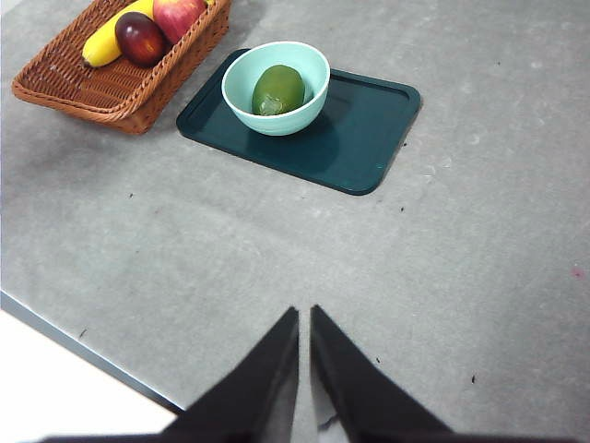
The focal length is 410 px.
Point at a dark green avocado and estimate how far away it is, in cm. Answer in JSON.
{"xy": [277, 89], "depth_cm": 46.1}
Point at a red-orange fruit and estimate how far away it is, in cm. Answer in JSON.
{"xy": [177, 15], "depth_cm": 53.8}
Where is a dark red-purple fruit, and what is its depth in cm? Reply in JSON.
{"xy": [141, 38], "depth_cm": 53.3}
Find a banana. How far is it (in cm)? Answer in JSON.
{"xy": [110, 35], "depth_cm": 55.8}
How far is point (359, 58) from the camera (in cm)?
55.1
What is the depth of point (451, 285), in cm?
37.4
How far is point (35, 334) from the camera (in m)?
0.40
